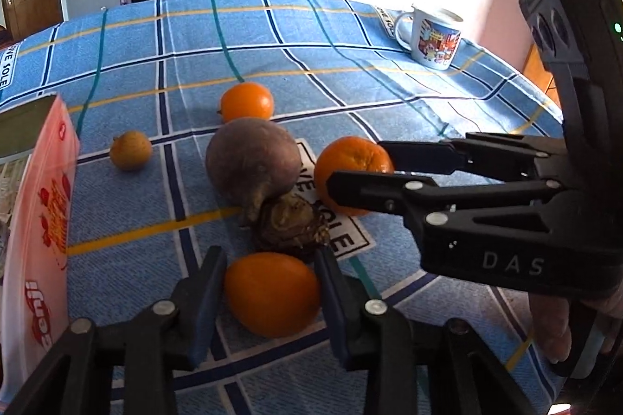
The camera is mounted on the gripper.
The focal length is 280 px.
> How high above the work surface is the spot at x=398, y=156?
Around 2.6 cm.
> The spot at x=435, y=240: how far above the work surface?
Around 6.3 cm.
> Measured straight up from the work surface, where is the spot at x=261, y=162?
Around 3.5 cm.
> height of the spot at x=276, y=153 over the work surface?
Around 3.7 cm.
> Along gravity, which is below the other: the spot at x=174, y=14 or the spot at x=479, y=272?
The spot at x=174, y=14.
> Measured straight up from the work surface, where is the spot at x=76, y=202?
Around 0.0 cm.
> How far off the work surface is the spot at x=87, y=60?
Around 1.7 cm.
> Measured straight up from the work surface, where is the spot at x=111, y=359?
Around 4.0 cm.
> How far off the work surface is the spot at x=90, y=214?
Around 0.0 cm.
